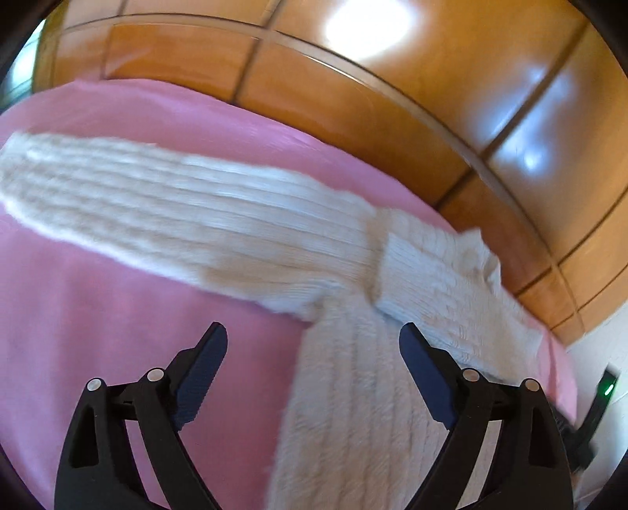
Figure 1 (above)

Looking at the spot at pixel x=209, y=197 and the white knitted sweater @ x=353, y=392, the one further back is the spot at pixel x=209, y=197.
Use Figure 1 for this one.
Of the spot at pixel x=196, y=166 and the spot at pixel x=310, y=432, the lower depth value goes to the spot at pixel x=310, y=432.
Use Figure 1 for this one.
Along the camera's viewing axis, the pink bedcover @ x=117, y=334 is 10.5 cm out.
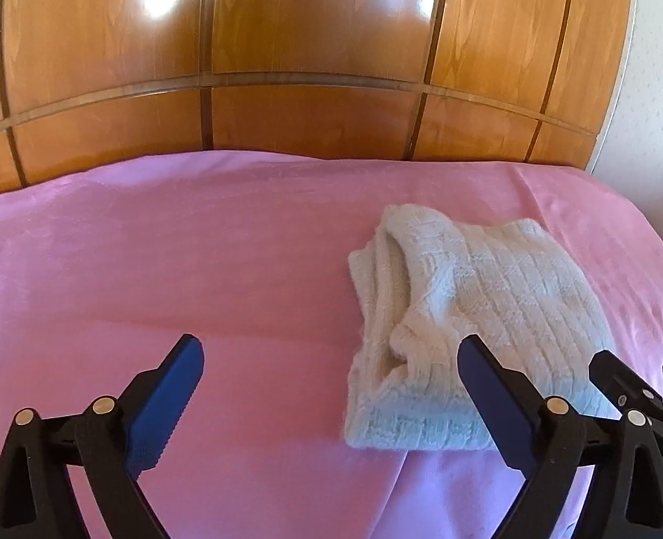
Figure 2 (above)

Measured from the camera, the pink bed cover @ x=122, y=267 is 28.5 cm away.
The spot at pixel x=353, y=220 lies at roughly 37.9 cm from the camera.
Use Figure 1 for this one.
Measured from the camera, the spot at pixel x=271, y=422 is 11.2 cm away.
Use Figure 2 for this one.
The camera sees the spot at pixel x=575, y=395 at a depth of 16.5 cm.
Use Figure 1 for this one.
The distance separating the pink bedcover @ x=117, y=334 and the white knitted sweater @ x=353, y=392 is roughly 15.3 cm.
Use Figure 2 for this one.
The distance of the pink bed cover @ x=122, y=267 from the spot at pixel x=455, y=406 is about 32.1 cm.
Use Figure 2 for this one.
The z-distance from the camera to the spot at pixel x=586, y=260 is 37.4 cm.
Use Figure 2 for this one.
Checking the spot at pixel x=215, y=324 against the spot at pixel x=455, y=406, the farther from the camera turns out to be the spot at pixel x=215, y=324.
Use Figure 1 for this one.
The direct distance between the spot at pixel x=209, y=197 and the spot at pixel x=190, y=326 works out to 9.6 cm.
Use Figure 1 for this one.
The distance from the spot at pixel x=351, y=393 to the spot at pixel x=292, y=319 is 6.2 cm.
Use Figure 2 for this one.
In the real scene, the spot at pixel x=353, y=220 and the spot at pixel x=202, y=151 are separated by 28.7 cm, point to point.
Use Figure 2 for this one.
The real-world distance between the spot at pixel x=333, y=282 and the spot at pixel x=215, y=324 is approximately 11.8 cm.
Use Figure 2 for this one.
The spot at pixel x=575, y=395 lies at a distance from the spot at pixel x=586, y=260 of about 31.4 cm.
